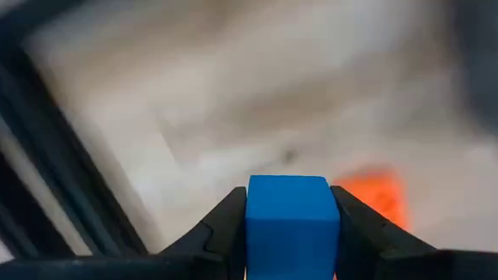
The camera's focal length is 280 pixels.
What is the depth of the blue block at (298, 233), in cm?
8.4
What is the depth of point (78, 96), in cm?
16.6
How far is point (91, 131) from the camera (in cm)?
17.3
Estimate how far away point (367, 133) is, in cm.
15.8
